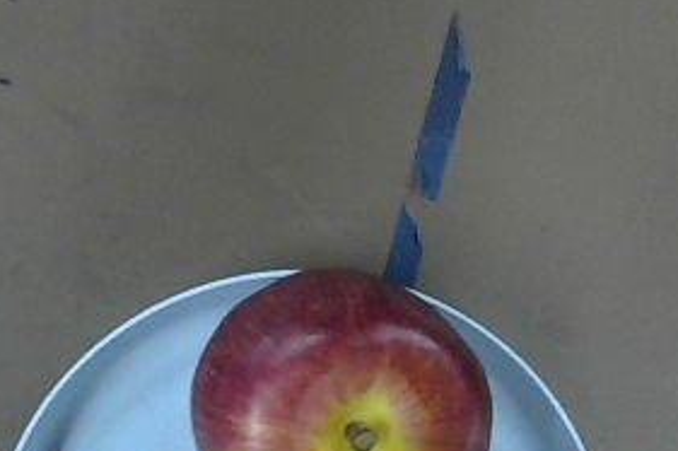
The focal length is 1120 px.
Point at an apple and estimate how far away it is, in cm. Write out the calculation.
Location: (339, 394)
Edge pixels: (193, 397), (490, 401)
Size in pixels = sqrt((490 - 193)^2 + (401 - 397)^2) = 297 px
True size ≈ 7.4 cm
Depth = focal length * true size / size in pixels = 1120 * 7.4 / 297 = 27.9 cm
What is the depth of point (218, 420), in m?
0.28
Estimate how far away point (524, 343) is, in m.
0.34
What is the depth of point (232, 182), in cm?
33.0
